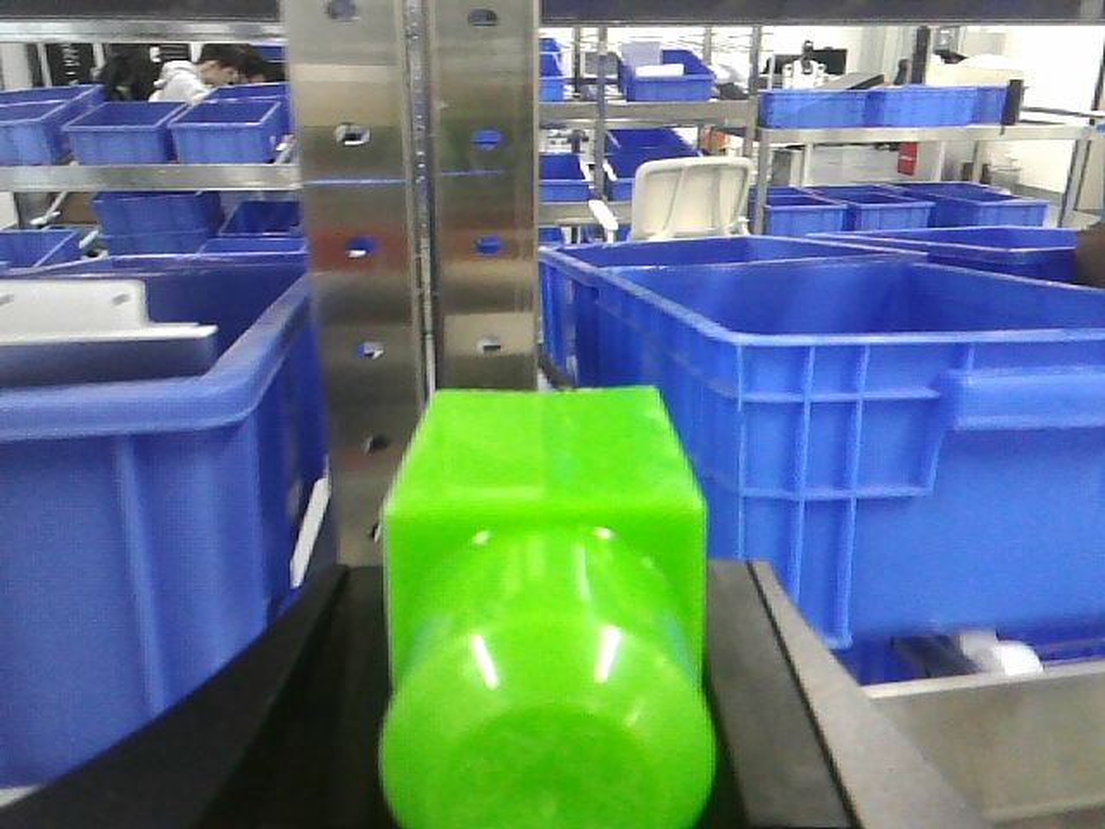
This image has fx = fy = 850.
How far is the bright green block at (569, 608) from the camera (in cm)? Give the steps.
Actual size ~ 3.2 cm
Edges: (389, 608), (703, 608)
Size in the image = 703 - 389 = 314 px
Depth = focal length * actual size / size in the image = 850 * 3.2 / 314 = 8.7 cm
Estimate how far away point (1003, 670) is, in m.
0.406
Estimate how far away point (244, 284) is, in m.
0.705
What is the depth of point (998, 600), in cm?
42.9
